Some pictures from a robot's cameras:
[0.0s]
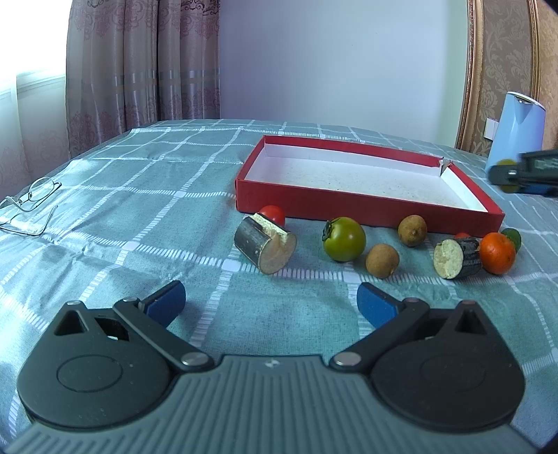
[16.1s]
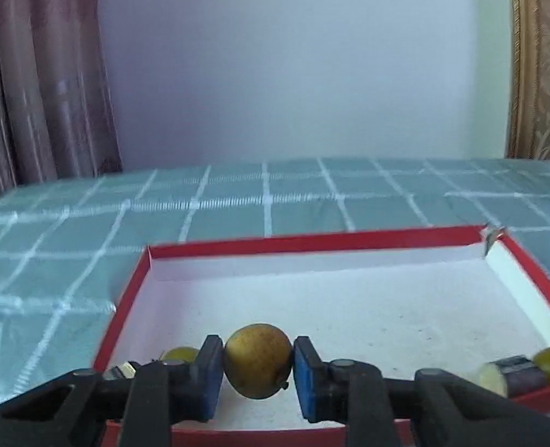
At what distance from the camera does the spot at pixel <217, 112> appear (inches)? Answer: 46.6
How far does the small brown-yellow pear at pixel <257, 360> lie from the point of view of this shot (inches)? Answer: 4.9
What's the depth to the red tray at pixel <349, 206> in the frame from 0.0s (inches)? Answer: 9.1
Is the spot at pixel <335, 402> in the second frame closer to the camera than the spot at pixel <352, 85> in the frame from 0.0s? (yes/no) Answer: Yes.
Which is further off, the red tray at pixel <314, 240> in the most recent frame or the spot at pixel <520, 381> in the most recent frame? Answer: red tray at pixel <314, 240> in the most recent frame
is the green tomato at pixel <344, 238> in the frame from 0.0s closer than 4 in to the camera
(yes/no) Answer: No.
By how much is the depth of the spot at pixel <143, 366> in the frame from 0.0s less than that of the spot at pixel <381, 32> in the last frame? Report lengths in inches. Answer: 36.8
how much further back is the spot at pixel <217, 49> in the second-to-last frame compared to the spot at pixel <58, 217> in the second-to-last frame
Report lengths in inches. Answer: 36.0
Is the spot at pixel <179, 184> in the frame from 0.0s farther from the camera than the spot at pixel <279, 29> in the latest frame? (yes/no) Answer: No.
